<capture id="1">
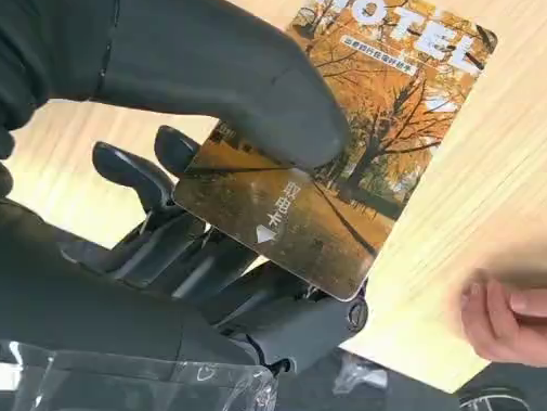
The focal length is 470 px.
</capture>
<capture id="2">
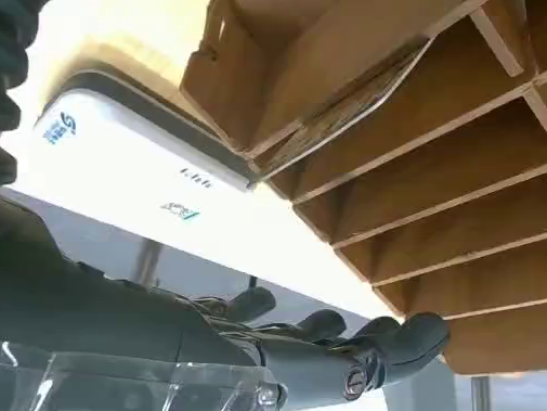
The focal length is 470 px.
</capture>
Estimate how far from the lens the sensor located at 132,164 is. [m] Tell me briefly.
0.305 m, roughly.
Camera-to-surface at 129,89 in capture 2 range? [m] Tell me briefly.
Maybe 0.275 m.
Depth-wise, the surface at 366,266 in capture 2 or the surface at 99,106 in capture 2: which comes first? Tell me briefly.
It's the surface at 366,266 in capture 2.
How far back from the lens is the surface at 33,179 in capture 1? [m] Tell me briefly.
Roughly 0.322 m.
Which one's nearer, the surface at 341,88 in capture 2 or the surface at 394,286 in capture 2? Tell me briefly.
The surface at 341,88 in capture 2.
